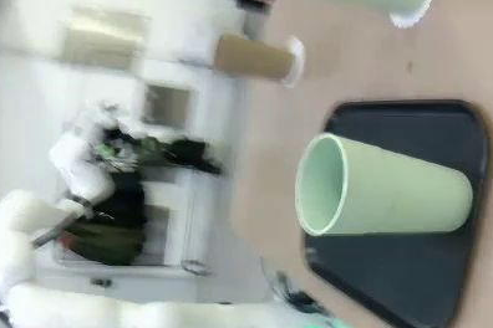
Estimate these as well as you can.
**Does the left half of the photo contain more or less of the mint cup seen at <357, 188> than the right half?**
less

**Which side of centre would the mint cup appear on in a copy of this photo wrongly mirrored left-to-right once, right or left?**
left

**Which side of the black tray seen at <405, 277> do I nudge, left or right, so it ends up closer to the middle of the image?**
right

